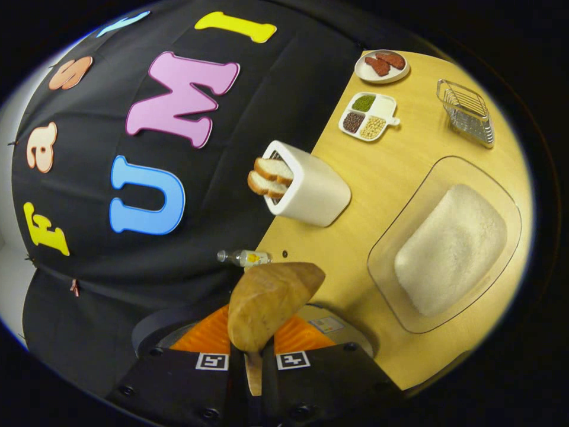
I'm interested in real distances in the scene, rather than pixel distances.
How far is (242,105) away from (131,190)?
1.724ft

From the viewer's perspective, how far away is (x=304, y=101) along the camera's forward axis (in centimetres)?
59.8

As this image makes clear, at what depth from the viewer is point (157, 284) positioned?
72.6 cm

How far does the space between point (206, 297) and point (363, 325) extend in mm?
820

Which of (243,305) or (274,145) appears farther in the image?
(274,145)

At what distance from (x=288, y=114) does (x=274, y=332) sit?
2.323 feet

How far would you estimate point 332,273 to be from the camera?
439 mm

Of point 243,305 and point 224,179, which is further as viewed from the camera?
point 224,179

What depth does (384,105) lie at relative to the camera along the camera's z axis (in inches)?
14.24

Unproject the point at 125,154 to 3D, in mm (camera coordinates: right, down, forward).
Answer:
(-534, -245, 460)

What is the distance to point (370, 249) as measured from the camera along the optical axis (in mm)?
373

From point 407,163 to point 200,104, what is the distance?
620mm

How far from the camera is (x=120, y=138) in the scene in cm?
42.2

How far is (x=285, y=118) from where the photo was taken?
0.61 metres

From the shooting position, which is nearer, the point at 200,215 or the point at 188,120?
the point at 188,120

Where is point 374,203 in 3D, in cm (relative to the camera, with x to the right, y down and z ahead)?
(20.2, -2.7, 39.0)

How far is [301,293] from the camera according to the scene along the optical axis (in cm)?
8.8

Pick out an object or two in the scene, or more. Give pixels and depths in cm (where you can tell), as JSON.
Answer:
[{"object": "wire chopstick holder", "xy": [464, 110]}, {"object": "white toaster", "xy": [310, 190], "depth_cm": 37.4}, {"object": "small bottle", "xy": [245, 257], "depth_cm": 59.6}, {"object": "divided dish", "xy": [367, 115], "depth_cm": 41.3}, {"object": "wooden table", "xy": [390, 184], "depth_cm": 36.0}]
